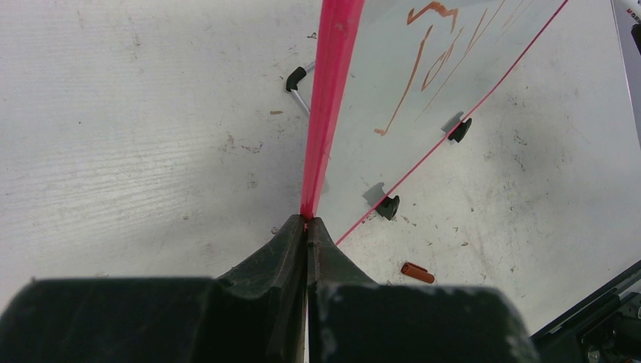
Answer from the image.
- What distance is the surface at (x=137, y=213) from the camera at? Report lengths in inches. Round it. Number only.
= 10
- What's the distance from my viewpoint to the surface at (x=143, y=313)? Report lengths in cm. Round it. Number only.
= 3
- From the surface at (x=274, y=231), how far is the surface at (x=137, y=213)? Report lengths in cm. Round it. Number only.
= 11
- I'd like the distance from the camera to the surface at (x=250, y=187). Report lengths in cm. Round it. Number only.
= 29
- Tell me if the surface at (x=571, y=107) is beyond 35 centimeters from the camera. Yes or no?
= yes
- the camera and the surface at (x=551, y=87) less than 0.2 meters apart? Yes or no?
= no
